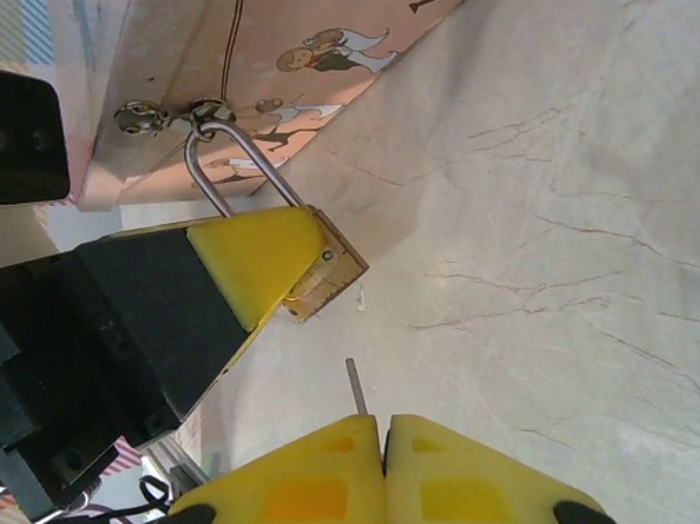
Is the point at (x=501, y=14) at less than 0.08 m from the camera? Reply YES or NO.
NO.

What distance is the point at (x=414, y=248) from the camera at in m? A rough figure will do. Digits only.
0.18

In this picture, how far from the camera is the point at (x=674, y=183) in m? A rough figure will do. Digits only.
0.11

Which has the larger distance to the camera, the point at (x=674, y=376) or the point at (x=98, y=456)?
point at (x=98, y=456)

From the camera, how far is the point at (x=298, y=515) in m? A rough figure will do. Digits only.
0.07

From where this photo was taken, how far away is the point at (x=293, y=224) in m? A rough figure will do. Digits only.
0.17

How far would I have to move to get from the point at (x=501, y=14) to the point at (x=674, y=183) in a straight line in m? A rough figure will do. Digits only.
0.06

